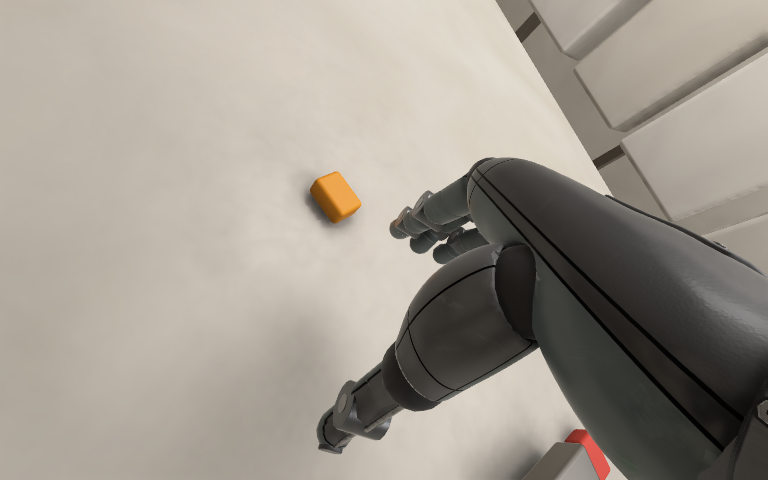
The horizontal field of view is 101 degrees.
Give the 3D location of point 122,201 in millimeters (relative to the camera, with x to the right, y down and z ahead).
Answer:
(-212, -31, 258)

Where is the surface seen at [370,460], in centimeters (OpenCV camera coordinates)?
(-1.2, 19.1, 27.6)

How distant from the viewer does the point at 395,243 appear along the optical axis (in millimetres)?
395

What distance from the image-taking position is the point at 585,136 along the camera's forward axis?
2.612 m

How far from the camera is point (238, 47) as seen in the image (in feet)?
1.286

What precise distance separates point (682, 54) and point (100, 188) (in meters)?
1.502

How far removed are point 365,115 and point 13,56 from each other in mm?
347

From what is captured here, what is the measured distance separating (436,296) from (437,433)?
0.947 ft

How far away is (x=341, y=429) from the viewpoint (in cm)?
13.4

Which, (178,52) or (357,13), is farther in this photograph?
(357,13)

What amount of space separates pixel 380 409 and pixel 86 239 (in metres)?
0.254

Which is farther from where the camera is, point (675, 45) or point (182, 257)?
point (675, 45)

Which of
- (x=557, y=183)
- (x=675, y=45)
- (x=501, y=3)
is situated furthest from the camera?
(x=501, y=3)

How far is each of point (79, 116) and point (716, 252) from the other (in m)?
0.396

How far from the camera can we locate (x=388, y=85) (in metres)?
0.532

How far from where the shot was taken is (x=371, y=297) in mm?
344

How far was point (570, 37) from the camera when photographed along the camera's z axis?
1.249 metres

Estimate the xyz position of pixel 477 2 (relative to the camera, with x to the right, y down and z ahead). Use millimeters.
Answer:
(290, -737, 986)

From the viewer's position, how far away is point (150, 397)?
218mm

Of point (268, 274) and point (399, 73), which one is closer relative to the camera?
point (268, 274)

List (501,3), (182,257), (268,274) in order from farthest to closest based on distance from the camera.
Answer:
(501,3), (268,274), (182,257)

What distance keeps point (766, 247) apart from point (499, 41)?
981mm

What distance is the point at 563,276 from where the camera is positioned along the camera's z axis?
70mm
